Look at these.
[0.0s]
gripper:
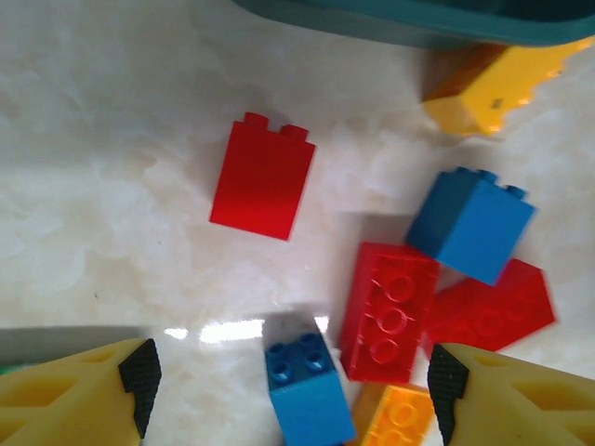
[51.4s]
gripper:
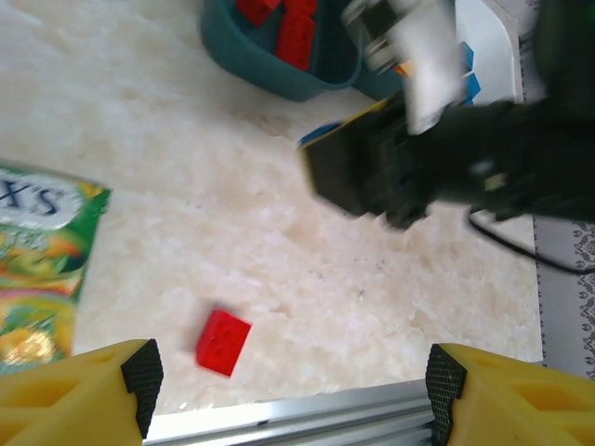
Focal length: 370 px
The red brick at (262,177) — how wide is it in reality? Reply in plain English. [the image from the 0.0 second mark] It measures about 31 mm.
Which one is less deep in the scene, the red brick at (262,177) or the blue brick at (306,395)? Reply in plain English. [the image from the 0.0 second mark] It's the red brick.
